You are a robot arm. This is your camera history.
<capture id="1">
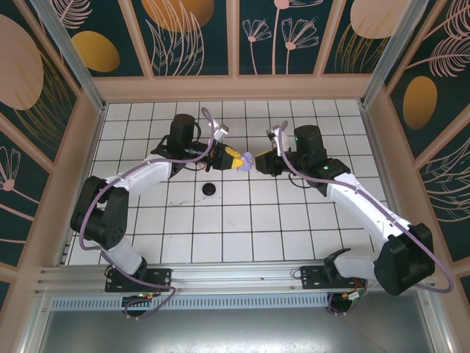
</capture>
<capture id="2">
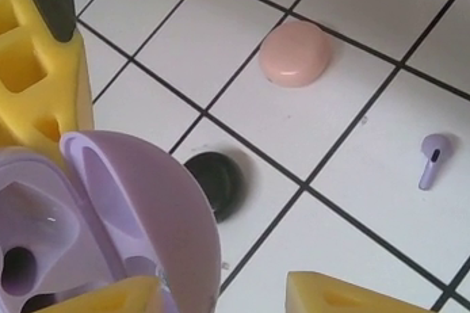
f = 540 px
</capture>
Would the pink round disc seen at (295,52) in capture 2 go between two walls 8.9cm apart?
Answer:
yes
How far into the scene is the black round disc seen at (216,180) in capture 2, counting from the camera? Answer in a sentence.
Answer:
It's about 34.7cm away.
